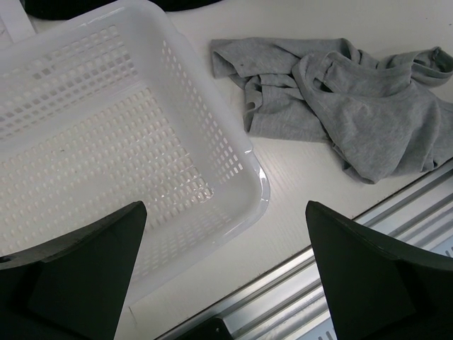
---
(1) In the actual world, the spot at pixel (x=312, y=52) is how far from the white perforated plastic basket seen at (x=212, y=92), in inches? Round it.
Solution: Roughly 8 inches
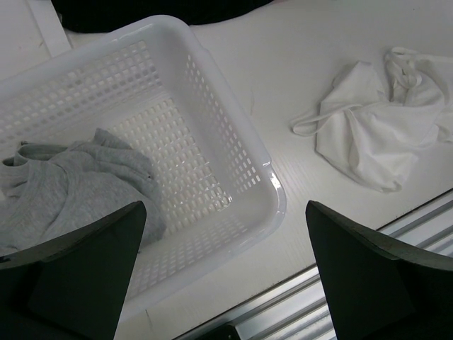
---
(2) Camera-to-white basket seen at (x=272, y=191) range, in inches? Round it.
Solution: Roughly 11 inches
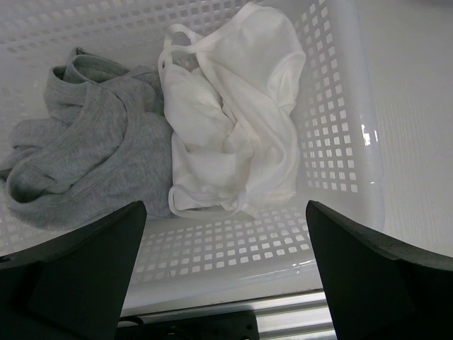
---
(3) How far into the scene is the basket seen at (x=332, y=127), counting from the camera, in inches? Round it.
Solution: Roughly 10 inches
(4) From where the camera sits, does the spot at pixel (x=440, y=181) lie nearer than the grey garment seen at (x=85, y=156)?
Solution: No
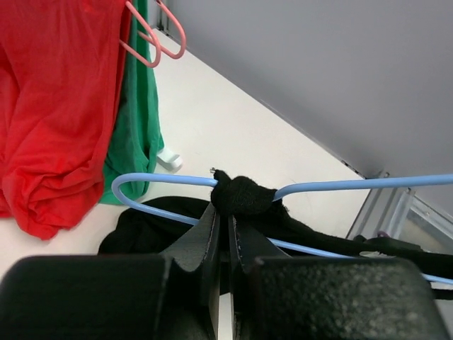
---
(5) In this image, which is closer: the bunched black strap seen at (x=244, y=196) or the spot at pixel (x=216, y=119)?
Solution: The bunched black strap seen at (x=244, y=196)
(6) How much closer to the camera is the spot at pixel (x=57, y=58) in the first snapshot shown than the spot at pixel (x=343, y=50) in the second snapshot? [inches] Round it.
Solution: 5 inches
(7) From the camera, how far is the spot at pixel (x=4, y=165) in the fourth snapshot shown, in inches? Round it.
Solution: Roughly 16 inches
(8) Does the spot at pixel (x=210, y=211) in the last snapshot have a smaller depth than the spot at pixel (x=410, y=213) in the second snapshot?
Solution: Yes
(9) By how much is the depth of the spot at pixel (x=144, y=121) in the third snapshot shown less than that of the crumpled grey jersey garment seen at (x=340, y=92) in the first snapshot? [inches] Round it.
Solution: 6 inches
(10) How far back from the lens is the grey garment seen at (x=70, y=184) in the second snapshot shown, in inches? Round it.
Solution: Roughly 11 inches
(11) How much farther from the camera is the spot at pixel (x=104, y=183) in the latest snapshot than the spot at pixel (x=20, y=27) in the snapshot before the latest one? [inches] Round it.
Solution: 9 inches
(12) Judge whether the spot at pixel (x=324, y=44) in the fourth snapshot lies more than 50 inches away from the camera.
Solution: No
